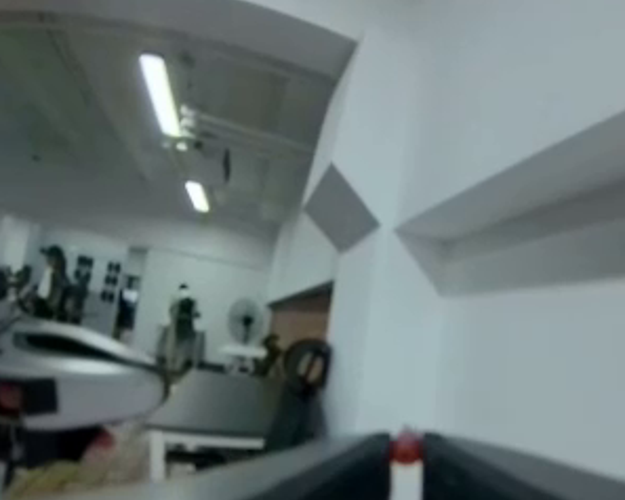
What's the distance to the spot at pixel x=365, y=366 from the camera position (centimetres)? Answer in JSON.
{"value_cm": 68.3}
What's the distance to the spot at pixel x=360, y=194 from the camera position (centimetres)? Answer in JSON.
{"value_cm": 76.6}
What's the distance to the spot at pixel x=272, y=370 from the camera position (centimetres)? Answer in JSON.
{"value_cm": 286.2}
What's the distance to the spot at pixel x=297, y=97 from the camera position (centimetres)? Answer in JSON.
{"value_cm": 287.4}
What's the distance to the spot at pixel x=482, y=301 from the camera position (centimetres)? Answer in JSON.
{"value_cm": 58.7}
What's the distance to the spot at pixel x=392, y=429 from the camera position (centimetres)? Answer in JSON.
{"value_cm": 66.1}
